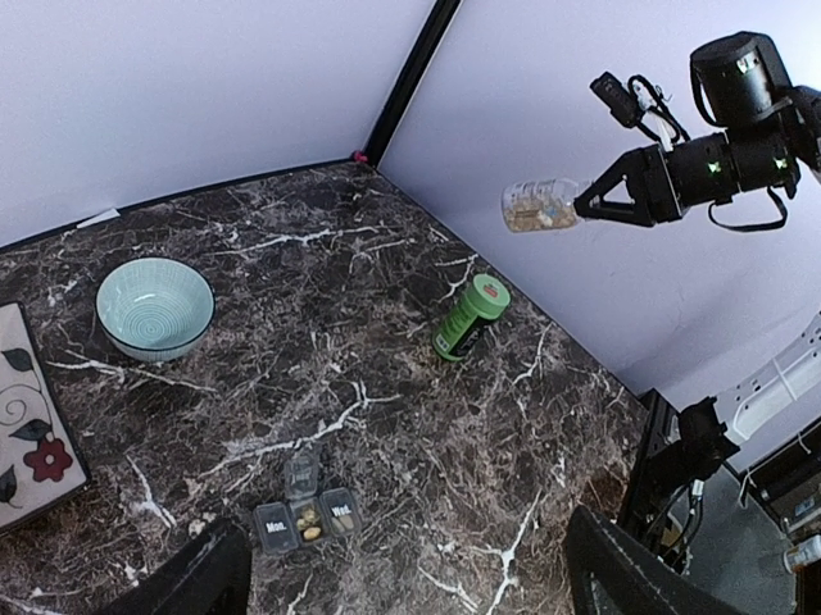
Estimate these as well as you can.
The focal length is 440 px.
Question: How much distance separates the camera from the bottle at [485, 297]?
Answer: ~478 millimeters

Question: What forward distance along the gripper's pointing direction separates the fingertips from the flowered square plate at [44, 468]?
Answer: ~113 millimeters

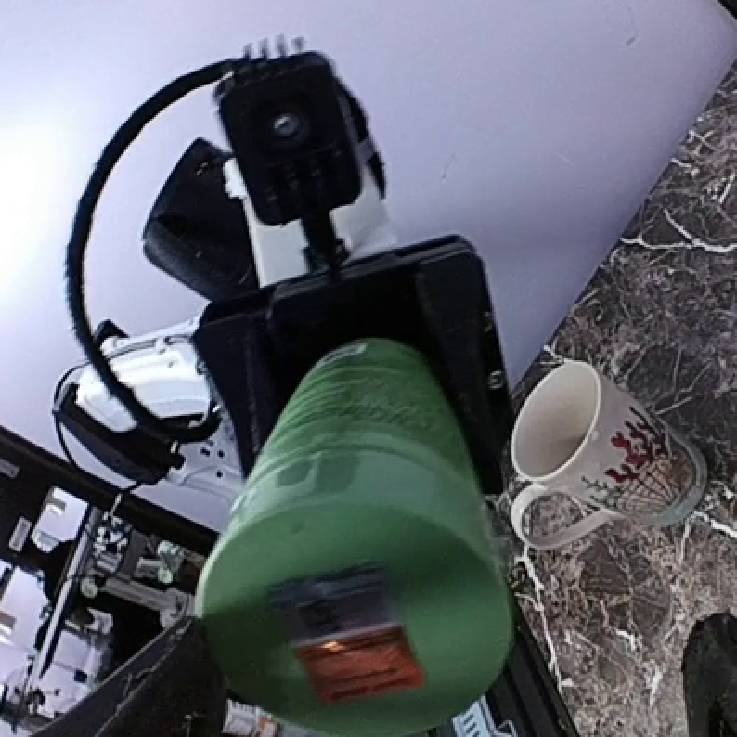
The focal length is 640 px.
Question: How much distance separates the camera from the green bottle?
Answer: ~86 millimeters

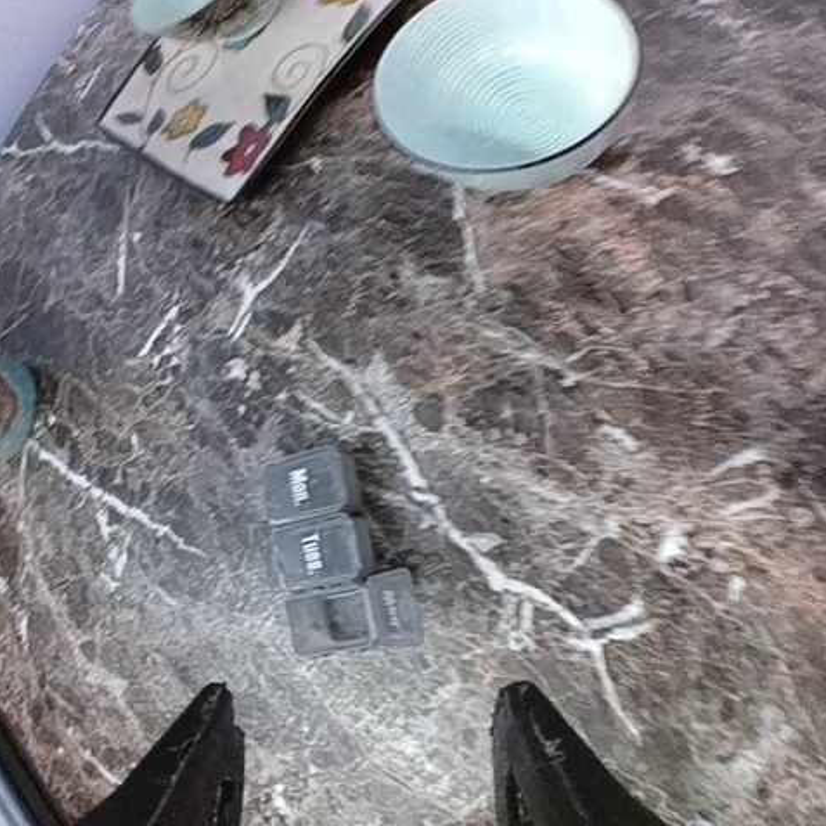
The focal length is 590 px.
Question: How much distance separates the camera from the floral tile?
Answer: ~352 millimeters

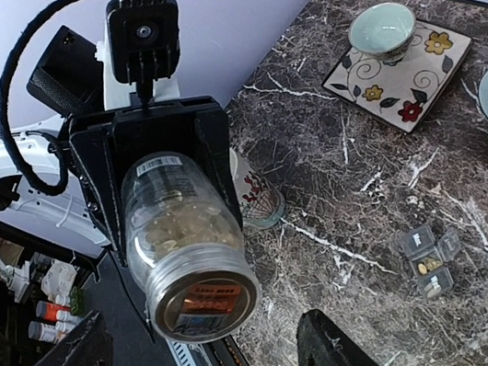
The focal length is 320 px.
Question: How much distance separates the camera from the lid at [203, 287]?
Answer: ~94 millimeters

